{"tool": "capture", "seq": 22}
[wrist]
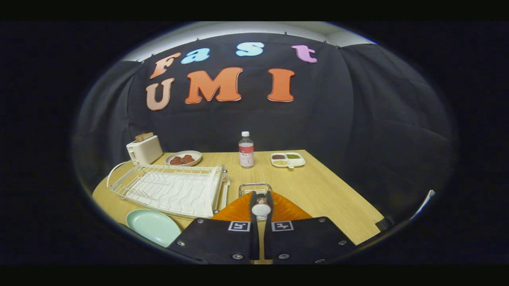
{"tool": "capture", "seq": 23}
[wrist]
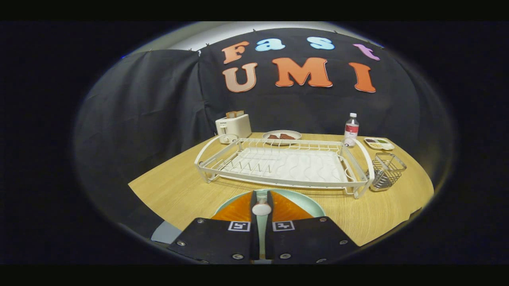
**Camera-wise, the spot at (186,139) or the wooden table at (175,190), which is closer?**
wooden table at (175,190)

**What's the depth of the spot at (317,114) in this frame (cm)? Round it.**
71

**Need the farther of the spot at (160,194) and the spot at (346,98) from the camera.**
spot at (346,98)

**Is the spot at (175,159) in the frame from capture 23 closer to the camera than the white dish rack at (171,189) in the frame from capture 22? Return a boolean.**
false

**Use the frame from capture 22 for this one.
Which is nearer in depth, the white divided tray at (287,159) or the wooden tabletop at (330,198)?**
wooden tabletop

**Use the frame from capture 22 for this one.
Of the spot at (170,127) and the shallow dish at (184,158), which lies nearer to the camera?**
shallow dish at (184,158)

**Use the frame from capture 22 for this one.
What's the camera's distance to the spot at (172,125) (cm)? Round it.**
73

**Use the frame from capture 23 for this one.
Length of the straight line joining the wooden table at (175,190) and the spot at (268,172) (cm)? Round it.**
30

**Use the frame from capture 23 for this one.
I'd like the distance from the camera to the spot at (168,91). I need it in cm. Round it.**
82

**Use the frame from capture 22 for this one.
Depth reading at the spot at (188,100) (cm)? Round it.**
68

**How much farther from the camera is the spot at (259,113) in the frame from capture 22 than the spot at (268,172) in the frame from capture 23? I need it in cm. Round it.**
33

